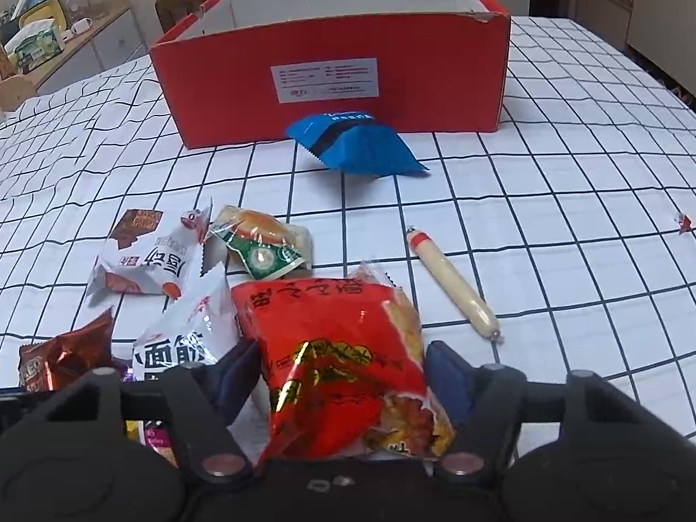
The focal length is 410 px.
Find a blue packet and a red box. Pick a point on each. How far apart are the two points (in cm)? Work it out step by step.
Blue packet: at (352, 141), depth ≈ 24.2 cm
Red box: at (406, 45), depth ≈ 25.3 cm
Gap across the image ≈ 8.4 cm
Depth gap = 25.3 − 24.2 = 1.1 cm
Straight-line distance = √(gap across the image² + depth gap²) = √(8.4² + 1.1²) = 8.5 cm
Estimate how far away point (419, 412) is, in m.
0.12
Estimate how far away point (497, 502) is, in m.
0.05
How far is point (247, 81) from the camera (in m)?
0.28
